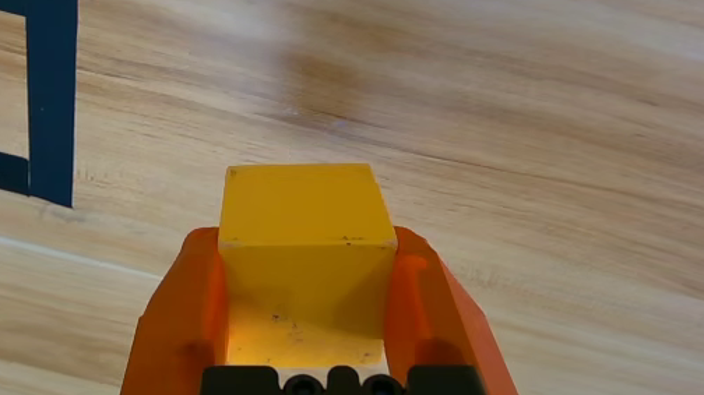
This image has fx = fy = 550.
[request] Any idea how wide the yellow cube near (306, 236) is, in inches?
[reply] Probably around 1.5 inches.
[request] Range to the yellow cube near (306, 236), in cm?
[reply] The camera is 12.8 centimeters from the yellow cube near (306, 236).
